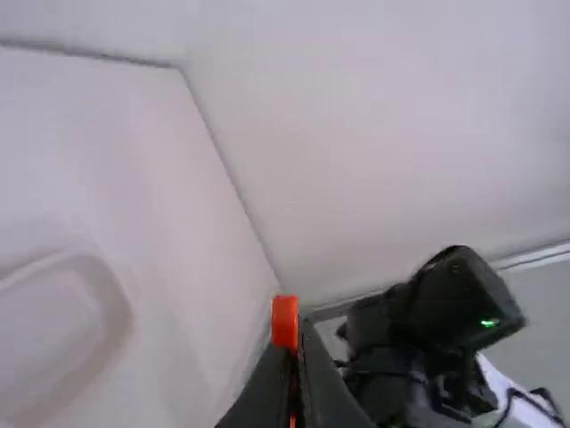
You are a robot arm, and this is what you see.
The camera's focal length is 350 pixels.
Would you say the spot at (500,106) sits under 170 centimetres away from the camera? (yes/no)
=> Yes
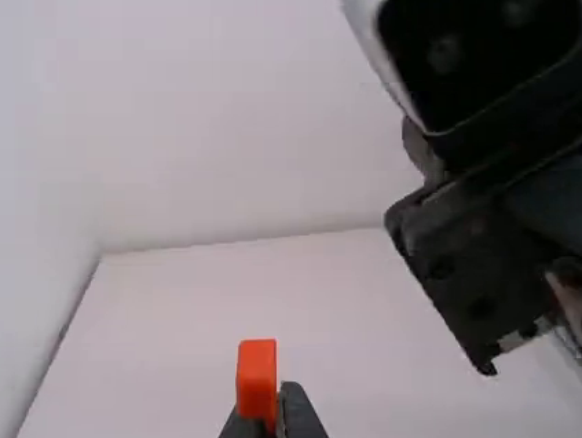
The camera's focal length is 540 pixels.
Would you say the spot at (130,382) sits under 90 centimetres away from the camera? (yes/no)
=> Yes
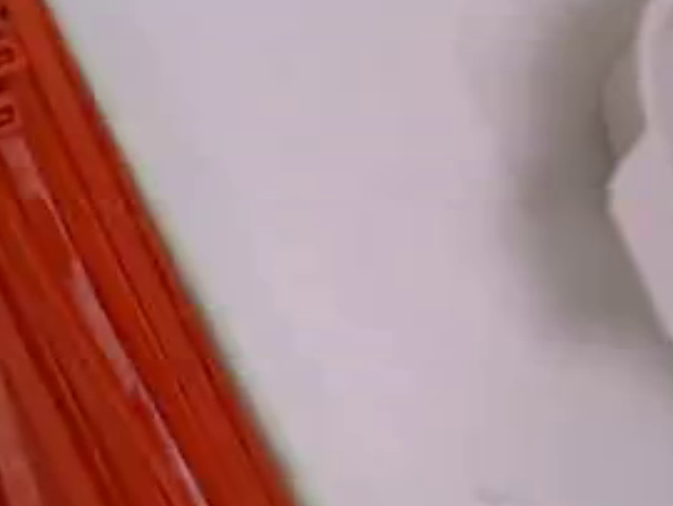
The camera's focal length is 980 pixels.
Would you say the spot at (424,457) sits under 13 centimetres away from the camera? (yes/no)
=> No
